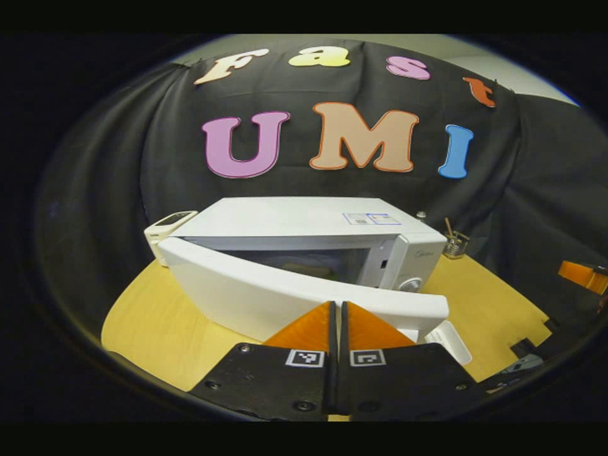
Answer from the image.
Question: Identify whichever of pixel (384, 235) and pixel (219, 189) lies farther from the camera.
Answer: Pixel (219, 189).

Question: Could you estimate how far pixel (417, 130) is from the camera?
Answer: 20.8 inches.

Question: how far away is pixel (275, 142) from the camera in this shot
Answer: 22.6 inches.

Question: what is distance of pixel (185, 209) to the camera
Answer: 27.1 inches.

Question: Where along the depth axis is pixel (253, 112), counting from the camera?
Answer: 21.0 inches.

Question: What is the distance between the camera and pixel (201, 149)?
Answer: 23.5 inches.

